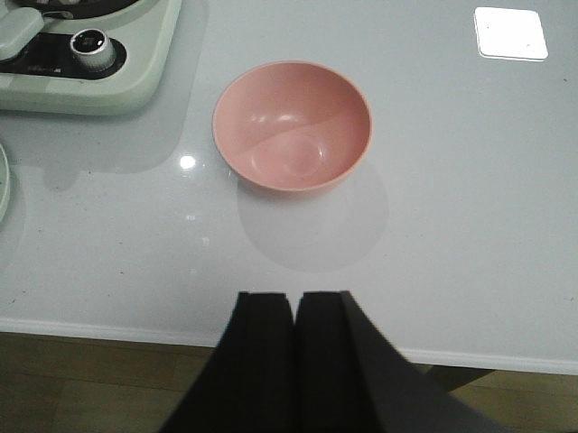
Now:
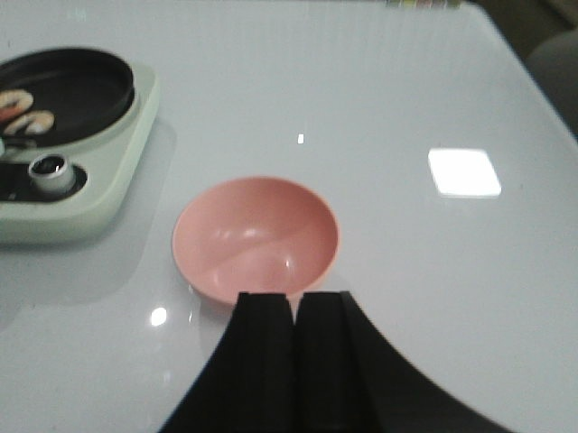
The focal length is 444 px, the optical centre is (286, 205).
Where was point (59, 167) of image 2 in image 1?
[99, 43]
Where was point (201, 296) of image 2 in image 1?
[239, 176]
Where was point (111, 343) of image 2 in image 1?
[161, 210]
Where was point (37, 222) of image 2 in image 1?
[86, 97]
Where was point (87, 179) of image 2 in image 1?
[126, 55]
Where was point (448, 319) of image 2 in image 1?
[462, 207]
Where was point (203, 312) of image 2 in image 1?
[240, 188]
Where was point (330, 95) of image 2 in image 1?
out of view
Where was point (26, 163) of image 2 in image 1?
[66, 34]
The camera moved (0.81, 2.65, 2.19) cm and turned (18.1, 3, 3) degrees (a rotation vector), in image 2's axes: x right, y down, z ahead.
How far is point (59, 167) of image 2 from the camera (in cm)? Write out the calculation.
Match in image 1: (99, 43)
Lens distortion: small
With the camera's turn undone = (99, 43) rotated by (-18.1, -3, -3) degrees = (78, 198)
Parallax in y = 198 - 167 = 31 px
Pixels from centre = 198 - 205 = -7 px
Depth = (focal length * move down - pixels from centre * move ahead) / parallax = (444 * 2.65 - (-7) * 2.19) / 31 = (1176.6 - (-15.33)) / 31 = 1191.93 / 31 = 38.4 cm
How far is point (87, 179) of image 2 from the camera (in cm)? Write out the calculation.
Match in image 1: (126, 55)
Lens distortion: small
With the camera's turn undone = (126, 55) rotated by (-18.1, -3, -3) degrees = (104, 208)
Parallax in y = 208 - 179 = 29 px
Pixels from centre = 208 - 205 = 3 px
Depth = (focal length * move down - pixels from centre * move ahead) / parallax = (444 * 2.65 - 3 * 2.19) / 29 = (1176.6 - 6.57) / 29 = 1170.03 / 29 = 40.3 cm
